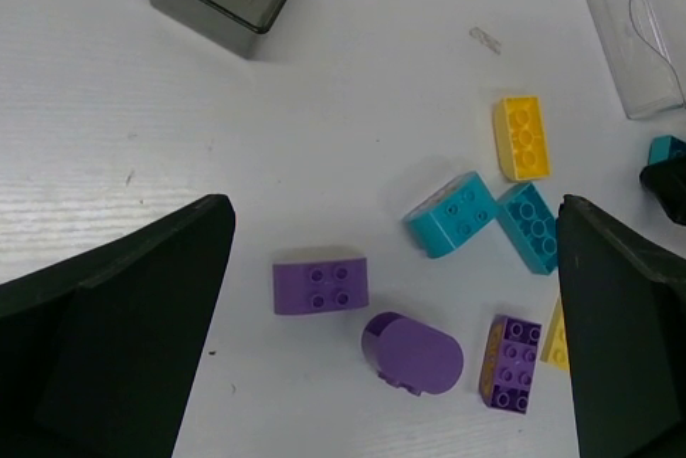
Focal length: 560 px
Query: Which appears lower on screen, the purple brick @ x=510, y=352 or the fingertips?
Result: the purple brick @ x=510, y=352
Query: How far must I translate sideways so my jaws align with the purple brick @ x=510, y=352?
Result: 8.4 centimetres to the right
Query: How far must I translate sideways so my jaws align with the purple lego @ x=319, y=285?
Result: 4.5 centimetres to the left
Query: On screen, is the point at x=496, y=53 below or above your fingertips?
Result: above
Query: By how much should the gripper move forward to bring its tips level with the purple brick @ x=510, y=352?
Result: 5.7 centimetres
